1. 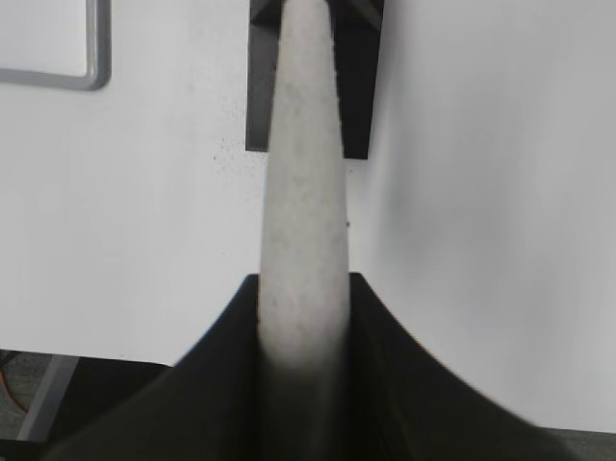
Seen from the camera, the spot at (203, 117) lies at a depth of 30.2 centimetres.
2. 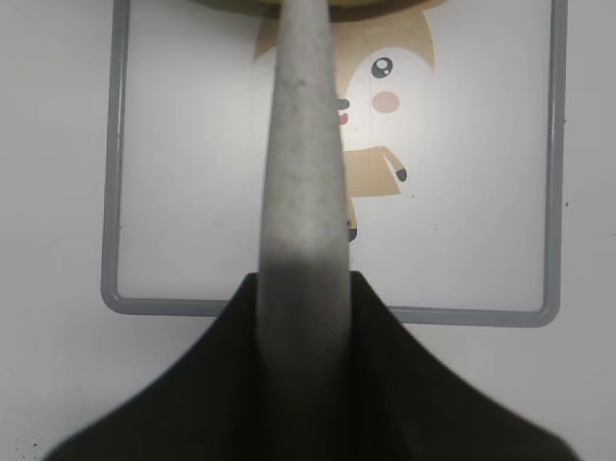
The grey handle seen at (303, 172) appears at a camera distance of 9.0 centimetres.
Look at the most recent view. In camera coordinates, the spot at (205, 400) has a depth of 6.8 centimetres.
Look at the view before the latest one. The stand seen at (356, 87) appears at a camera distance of 28.8 centimetres.
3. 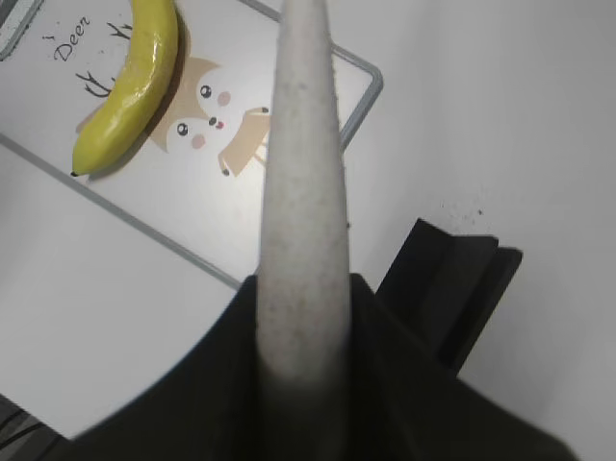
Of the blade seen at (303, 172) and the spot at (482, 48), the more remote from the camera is the spot at (482, 48).
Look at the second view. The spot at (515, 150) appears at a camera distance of 23.4 centimetres.
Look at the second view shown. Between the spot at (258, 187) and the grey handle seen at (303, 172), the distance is 15.0 centimetres.
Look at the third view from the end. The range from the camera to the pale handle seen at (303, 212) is 9.0 centimetres.
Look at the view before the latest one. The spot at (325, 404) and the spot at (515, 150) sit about 18.9 centimetres from each other.
